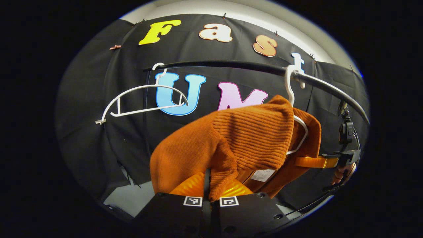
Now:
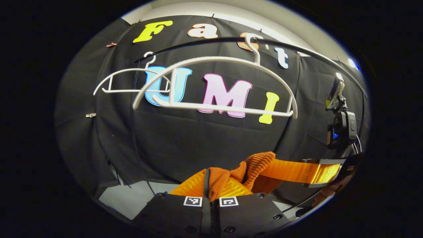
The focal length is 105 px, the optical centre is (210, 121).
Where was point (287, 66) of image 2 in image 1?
[302, 73]
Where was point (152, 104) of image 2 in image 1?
[165, 113]
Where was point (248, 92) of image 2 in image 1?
[263, 102]
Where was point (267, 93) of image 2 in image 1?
hidden
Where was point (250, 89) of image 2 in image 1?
[266, 99]
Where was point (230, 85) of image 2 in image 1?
[245, 95]
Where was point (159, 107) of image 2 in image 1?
[172, 116]
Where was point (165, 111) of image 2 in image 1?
[179, 120]
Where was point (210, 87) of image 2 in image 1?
[224, 96]
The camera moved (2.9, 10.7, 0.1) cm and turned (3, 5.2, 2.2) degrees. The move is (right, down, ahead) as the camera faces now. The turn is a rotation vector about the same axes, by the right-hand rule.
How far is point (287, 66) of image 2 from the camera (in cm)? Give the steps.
Same point in image 1: (302, 73)
Lens distortion: too large to triangulate
Depth by eye ≈ 71.4 cm
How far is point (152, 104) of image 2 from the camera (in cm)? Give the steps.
Same point in image 1: (165, 113)
Lens distortion: too large to triangulate
Depth by eye ≈ 61.5 cm
